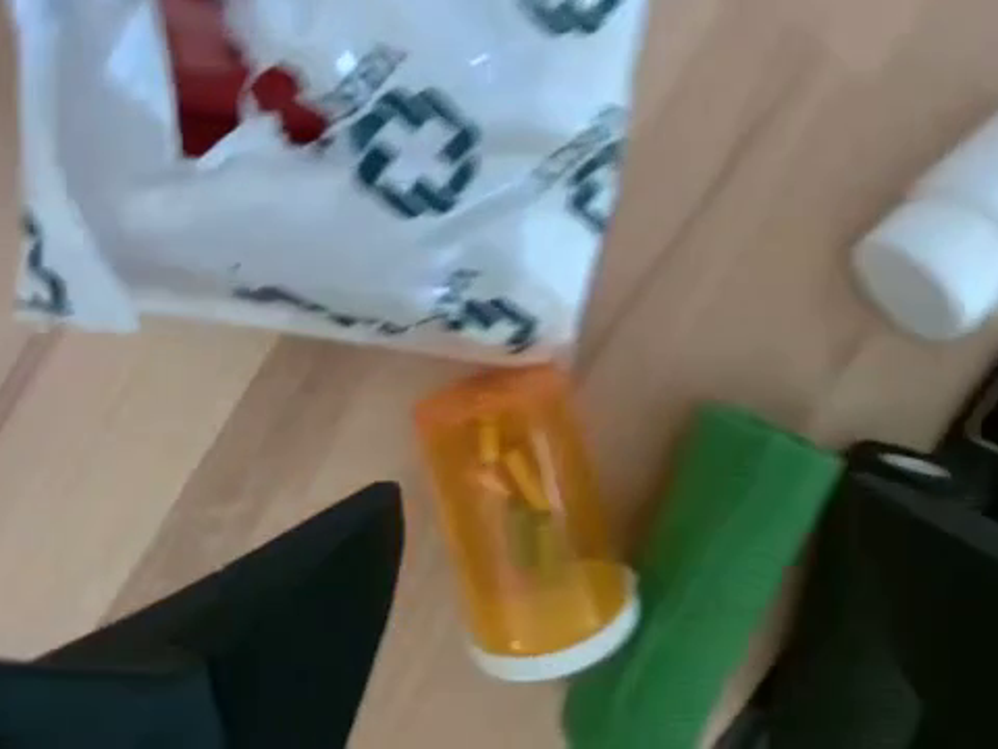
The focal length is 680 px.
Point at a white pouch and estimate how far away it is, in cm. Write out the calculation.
Location: (333, 169)
Endpoints: (19, 181), (618, 181)
Span in the image = 618 − 19 = 599 px
True span ≈ 11.7 cm
Distance from the camera = focal length × true span / span in the image = 680 × 11.7 / 599 = 13.3 cm
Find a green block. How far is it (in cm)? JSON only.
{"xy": [703, 573], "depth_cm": 17.5}
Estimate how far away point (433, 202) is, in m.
0.138
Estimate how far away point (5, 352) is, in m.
0.160
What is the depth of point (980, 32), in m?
0.200
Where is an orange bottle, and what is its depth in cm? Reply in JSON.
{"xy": [520, 527], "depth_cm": 15.9}
